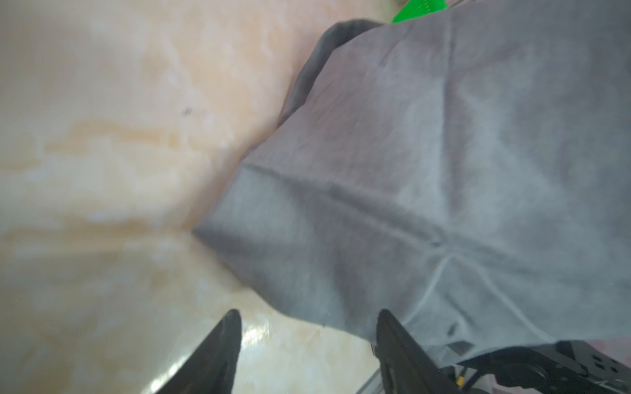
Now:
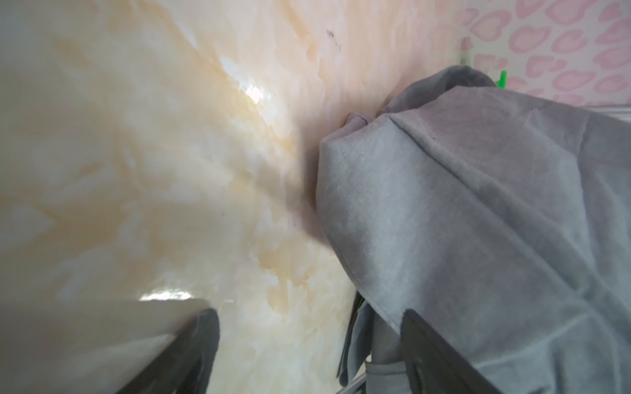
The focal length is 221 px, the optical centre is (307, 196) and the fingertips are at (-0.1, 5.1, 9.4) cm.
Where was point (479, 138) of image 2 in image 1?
[340, 121]
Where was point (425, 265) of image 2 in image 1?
[327, 266]
